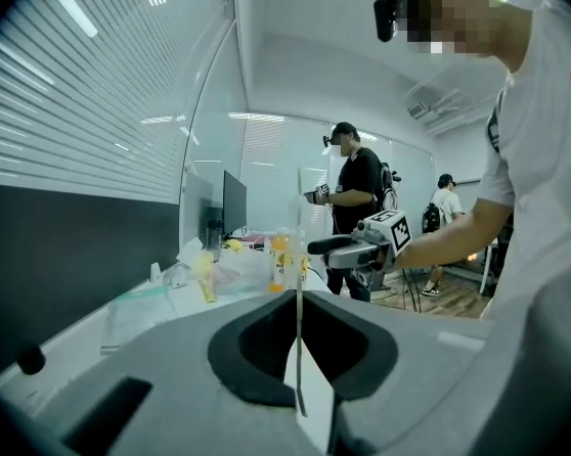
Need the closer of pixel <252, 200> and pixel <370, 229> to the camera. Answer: Looks like pixel <370, 229>.
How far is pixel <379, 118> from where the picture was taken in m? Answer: About 2.03 m.
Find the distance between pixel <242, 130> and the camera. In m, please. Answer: Close to 1.71 m.
